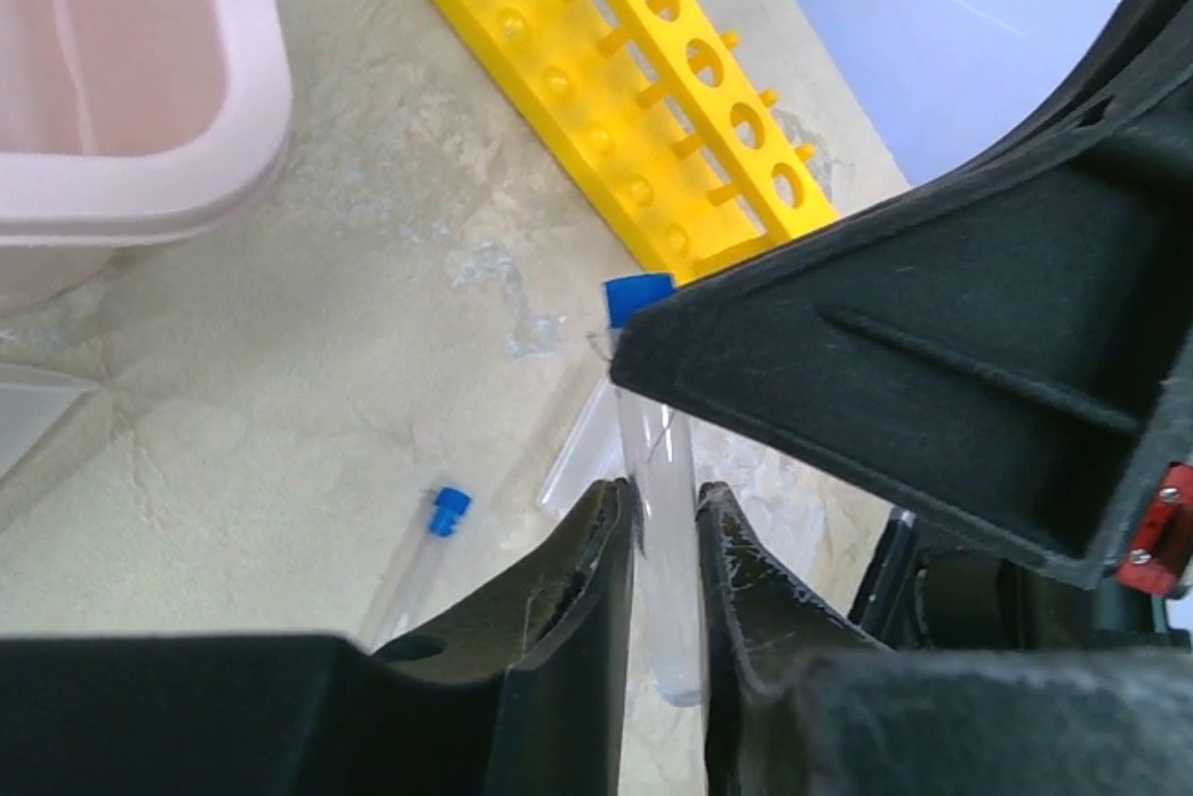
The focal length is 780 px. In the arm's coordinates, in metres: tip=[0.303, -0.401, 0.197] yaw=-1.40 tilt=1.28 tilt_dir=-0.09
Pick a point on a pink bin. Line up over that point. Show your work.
Pink bin: pixel (104, 51)
Where the gripper would land: (666, 499)
Error right in the picture ≈ -0.104 m
Error up in the picture ≈ 0.114 m
Picture right, in the arm's axes = (cos(yaw), sin(yaw)) = (cos(-1.40), sin(-1.40)) = (0.170, -0.985)
Picture up, in the arm's axes = (-sin(yaw), cos(yaw)) = (0.985, 0.170)
Move = error right * picture right + error up * picture up = -0.104 * (0.170, -0.985) + 0.114 * (0.985, 0.170) = (0.095, 0.122) m
Target = tip + move = (0.303, -0.401) + (0.095, 0.122) = (0.398, -0.279) m
Length of the move = sqrt(0.095^2 + 0.122^2) = 0.155 m
Already lined up (within 0.02 m)? 0.155 >= 0.02, so no
